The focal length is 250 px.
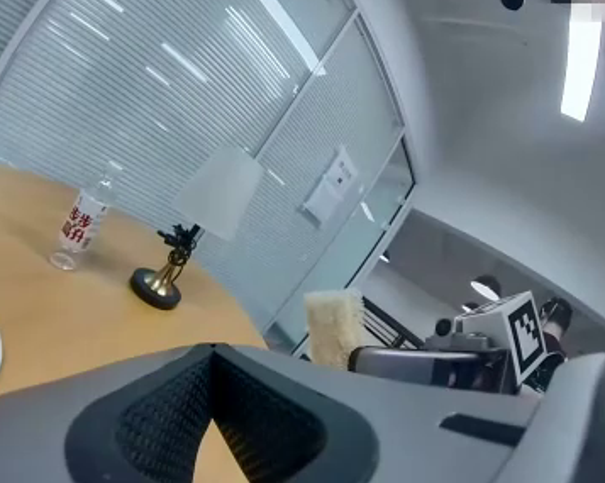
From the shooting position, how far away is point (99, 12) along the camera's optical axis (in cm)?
46.7

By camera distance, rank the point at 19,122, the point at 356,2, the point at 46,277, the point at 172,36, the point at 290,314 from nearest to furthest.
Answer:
1. the point at 46,277
2. the point at 19,122
3. the point at 172,36
4. the point at 356,2
5. the point at 290,314

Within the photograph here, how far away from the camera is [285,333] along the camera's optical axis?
87.41 inches

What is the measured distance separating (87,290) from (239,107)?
97.8 cm

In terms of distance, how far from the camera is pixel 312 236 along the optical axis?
1.844 m

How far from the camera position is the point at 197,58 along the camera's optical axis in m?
0.795

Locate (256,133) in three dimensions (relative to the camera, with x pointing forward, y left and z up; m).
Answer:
(1.145, 0.195, 0.516)

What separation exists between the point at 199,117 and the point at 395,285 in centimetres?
274.2

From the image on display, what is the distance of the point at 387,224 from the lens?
2710mm

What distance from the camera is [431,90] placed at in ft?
7.165

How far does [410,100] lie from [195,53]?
71.43 inches

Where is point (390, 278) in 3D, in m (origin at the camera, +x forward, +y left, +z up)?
(3.033, -1.001, -0.420)

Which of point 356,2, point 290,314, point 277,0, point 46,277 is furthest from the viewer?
point 290,314

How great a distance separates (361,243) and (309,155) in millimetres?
1219

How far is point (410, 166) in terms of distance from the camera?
2.507m

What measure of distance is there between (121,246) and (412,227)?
2.895 meters

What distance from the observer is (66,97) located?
523mm

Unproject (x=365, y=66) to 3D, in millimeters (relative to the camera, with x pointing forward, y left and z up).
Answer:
(1496, -468, 1081)

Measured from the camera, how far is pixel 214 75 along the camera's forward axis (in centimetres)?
87.6

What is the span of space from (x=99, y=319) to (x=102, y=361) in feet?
0.289

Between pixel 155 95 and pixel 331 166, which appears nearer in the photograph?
pixel 155 95

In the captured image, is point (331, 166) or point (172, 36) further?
point (331, 166)
